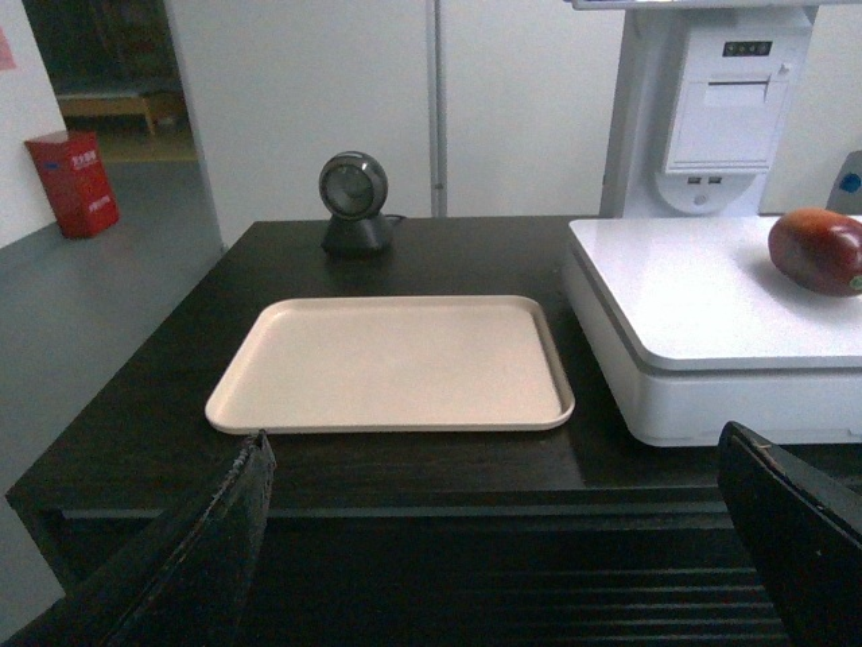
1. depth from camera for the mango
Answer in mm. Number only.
401
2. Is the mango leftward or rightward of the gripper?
right
